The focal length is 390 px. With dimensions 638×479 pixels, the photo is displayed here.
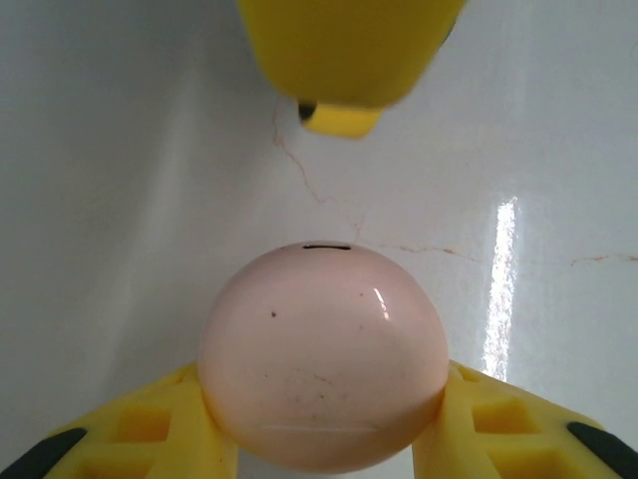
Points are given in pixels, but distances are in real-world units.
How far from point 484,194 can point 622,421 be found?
9.3cm

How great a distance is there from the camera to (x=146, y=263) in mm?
138

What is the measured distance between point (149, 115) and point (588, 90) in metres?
0.178

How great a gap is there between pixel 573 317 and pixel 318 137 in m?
0.116

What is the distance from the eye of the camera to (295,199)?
14.5cm

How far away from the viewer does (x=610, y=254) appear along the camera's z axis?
0.148 m

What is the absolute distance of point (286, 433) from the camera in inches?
2.76

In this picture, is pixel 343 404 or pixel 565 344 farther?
pixel 565 344

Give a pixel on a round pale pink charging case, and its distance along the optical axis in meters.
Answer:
(322,354), 0.067 meters

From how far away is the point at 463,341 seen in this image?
0.138m

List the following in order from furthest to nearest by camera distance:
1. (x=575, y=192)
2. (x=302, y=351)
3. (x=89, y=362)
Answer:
1. (x=575, y=192)
2. (x=89, y=362)
3. (x=302, y=351)

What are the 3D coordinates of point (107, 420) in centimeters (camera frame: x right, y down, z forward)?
(-3.6, 3.1, 6.5)

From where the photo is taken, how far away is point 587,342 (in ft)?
0.462

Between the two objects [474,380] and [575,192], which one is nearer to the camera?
[474,380]

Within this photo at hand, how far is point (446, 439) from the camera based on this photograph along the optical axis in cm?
6.2

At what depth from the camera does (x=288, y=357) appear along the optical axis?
0.221ft

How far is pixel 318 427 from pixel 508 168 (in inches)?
5.00

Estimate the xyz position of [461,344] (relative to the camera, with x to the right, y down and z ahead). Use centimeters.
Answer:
(5.0, 3.7, 13.8)
